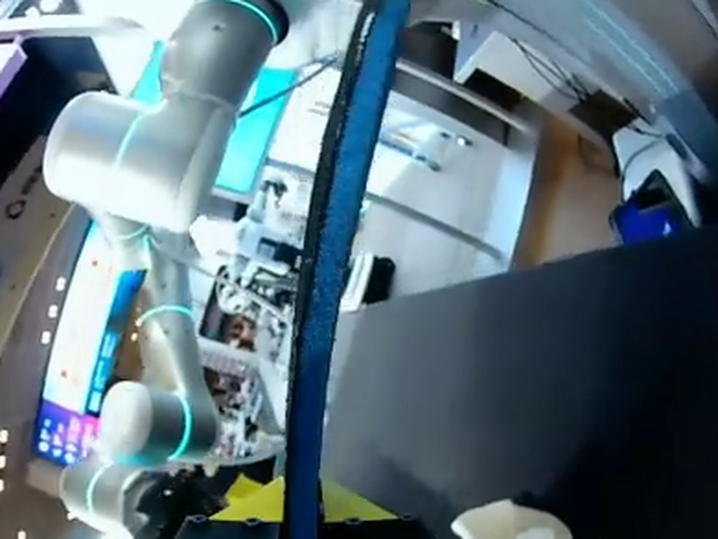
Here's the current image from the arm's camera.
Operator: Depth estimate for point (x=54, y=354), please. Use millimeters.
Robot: 4909 millimeters.
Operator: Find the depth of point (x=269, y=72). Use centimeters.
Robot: 147.4 centimeters.
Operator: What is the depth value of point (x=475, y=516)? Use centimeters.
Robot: 21.1 centimeters.
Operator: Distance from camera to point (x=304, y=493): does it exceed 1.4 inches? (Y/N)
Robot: Y.
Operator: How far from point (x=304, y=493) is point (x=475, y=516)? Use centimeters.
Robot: 20.2 centimeters.
